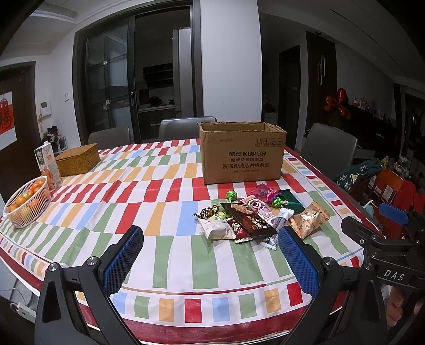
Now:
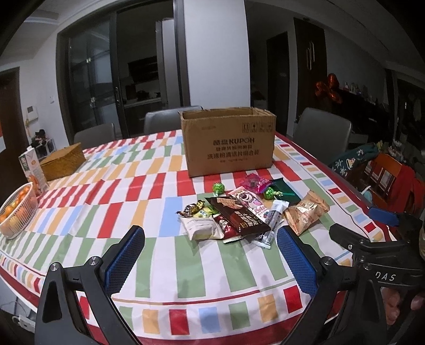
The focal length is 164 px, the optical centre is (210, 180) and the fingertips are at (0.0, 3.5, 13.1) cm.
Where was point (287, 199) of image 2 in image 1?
[292, 207]
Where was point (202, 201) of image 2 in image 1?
[216, 206]
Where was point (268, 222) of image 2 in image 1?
[275, 227]
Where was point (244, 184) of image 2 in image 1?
[255, 192]
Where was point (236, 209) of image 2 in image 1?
[247, 214]
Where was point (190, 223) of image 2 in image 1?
[207, 224]
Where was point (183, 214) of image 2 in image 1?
[200, 216]
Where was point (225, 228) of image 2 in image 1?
[238, 230]
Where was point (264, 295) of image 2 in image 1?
[270, 288]
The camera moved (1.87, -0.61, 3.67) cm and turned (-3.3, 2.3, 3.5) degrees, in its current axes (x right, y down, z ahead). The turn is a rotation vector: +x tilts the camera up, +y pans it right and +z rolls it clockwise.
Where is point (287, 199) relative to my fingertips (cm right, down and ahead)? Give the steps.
In image 1: (292, 207)
Lens distortion: too large to triangulate
Estimated depth ≈ 31.4 cm
Right of the camera ≈ 16.0 cm
Down from the camera ≈ 3.9 cm
Offset = (right, down, depth) - fingertips = (16.0, 3.9, 31.4) - (0.0, 3.5, 13.1) = (16.0, 0.4, 18.3) cm
Between the fingers? no
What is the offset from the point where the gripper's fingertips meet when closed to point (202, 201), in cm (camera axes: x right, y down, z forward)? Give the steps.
In image 1: (216, 206)
Lens distortion: small
With the camera's turn undone = (216, 206) rotated by (3.3, -2.3, -3.5) degrees = (211, 196)
Shift in x = 211 - 202 = 9 px, too small to triangulate
Estimated depth ≈ 32.4 cm
Right of the camera = (x - centre x) * depth / focal length = (202 - 210) * 32.4 / 164 = -1.6 cm
Down from the camera = (y - centre y) * depth / focal length = (201 - 180) * 32.4 / 164 = 4.1 cm
Offset = (right, down, depth) - fingertips = (-1.6, 4.1, 32.4) - (0.0, 3.5, 13.1) = (-1.6, 0.6, 19.3) cm
Between the fingers? no
